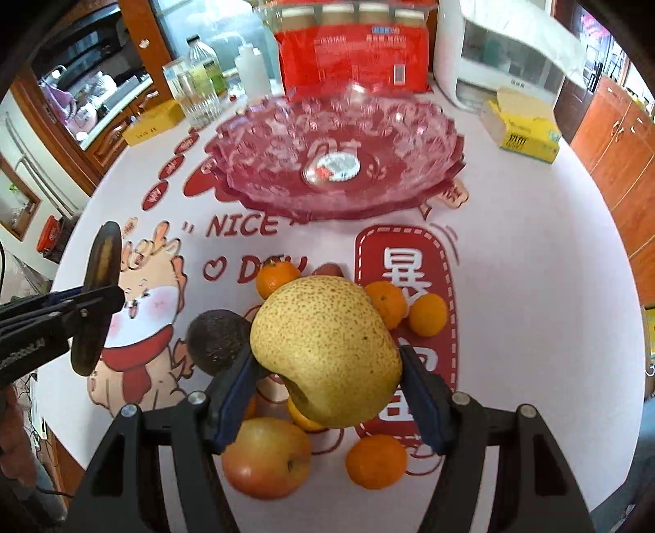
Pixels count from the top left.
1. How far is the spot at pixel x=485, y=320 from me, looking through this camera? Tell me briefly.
About 20 centimetres from the camera.
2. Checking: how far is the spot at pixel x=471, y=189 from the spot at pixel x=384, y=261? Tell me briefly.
Roughly 16 centimetres in a straight line.
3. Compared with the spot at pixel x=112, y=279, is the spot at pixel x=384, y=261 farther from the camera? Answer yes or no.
yes
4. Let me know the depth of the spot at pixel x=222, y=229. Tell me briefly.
27 centimetres, roughly.
